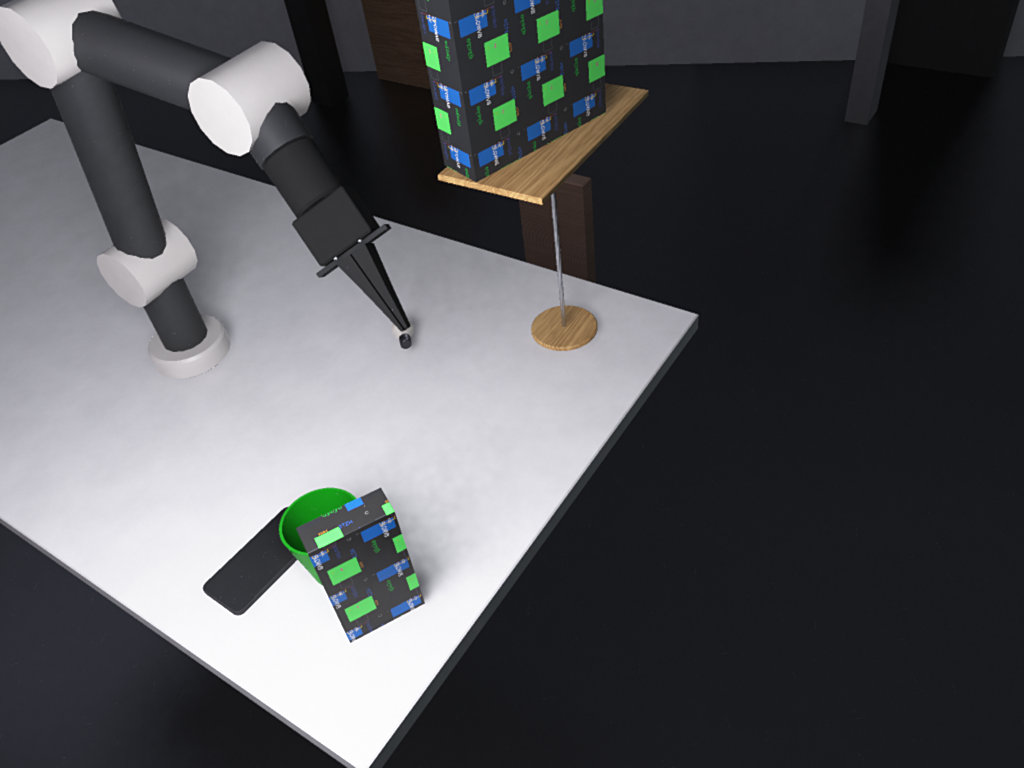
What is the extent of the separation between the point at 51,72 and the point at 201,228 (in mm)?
659

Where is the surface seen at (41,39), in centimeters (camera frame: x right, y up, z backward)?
(-48.2, 35.3, -87.2)

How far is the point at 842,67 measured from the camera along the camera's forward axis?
3662mm

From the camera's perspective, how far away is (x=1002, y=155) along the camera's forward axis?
305.3 cm

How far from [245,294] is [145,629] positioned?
3.434 ft

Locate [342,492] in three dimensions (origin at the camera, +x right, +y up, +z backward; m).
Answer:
(-0.191, -0.122, -0.959)

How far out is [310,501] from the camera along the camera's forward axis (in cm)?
96.6

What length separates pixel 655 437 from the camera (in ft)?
7.45

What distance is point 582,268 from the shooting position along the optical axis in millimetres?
2634

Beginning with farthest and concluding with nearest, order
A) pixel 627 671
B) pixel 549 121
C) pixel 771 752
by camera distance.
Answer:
pixel 627 671 > pixel 771 752 > pixel 549 121

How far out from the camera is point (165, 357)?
1243 millimetres

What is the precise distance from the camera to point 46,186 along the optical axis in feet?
5.69

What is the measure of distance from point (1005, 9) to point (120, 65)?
11.483ft

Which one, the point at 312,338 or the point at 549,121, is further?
the point at 312,338

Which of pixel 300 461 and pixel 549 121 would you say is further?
pixel 300 461

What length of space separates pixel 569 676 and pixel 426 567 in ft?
3.16

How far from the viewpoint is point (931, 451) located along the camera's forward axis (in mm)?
2142
